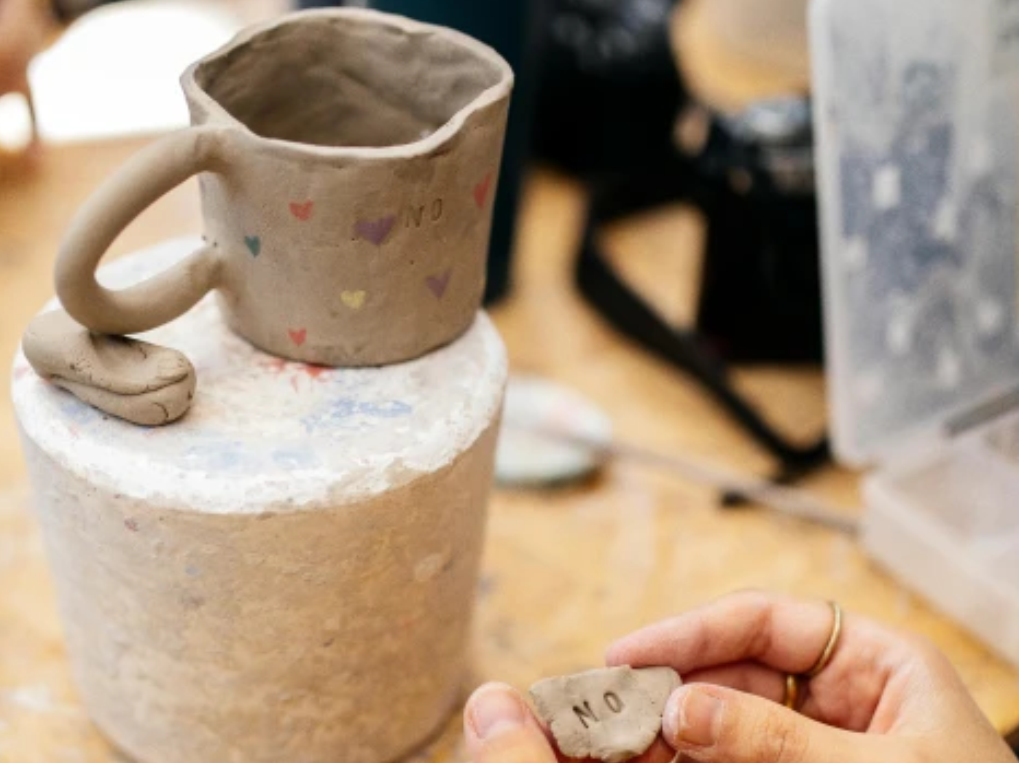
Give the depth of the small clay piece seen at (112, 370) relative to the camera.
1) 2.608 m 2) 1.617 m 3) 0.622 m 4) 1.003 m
3
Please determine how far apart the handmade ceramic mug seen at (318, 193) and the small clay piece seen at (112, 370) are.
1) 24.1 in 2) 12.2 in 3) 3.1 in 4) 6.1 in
3
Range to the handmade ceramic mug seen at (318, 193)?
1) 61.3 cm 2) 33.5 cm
1
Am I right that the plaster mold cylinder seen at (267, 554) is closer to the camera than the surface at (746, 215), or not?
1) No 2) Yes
2
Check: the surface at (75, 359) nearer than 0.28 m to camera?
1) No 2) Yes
1
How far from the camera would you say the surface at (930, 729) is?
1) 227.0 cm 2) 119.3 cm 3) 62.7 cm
3
